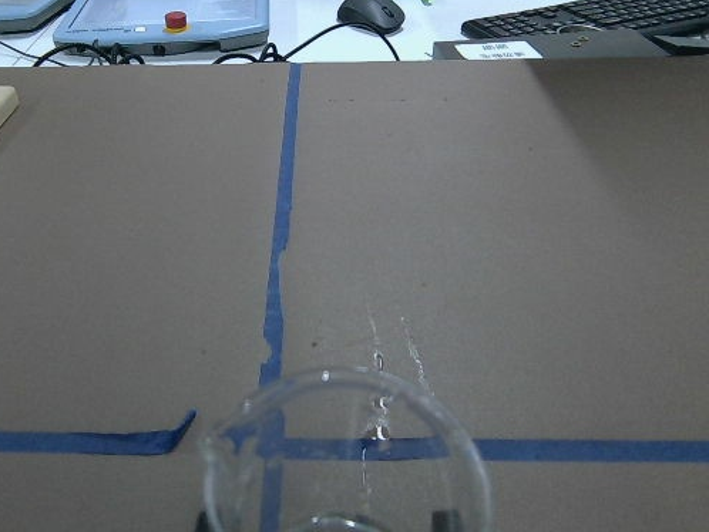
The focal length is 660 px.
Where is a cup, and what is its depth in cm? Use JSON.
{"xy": [353, 450], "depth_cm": 26.0}
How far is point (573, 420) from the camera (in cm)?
28.6
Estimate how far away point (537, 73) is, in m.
0.573
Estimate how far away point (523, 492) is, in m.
0.260
